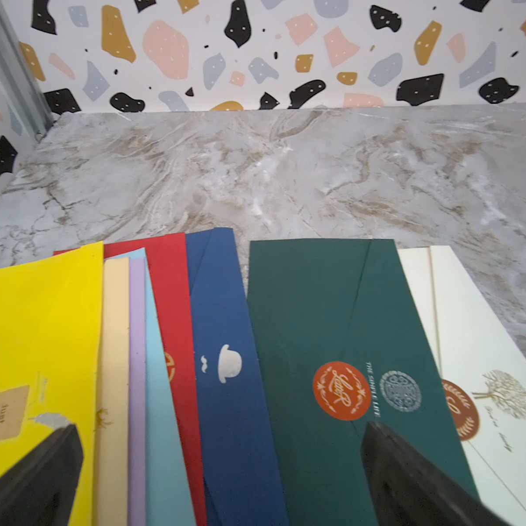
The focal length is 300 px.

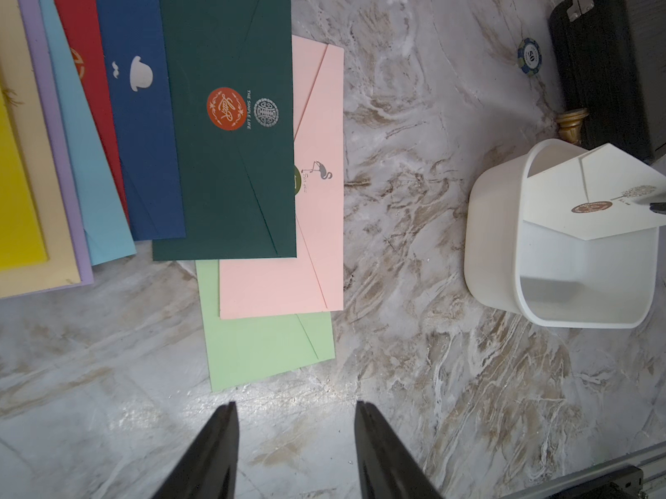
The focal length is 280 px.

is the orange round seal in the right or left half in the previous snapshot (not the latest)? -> right
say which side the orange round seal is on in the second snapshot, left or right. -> left
